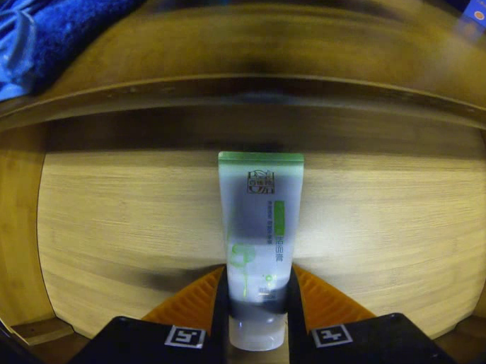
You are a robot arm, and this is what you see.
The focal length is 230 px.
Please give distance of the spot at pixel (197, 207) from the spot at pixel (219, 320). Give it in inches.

3.7 inches

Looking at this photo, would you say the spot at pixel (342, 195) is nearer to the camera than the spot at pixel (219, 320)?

Nope

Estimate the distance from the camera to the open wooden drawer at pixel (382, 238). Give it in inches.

5.7 inches

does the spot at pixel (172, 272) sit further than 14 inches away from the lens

Nope

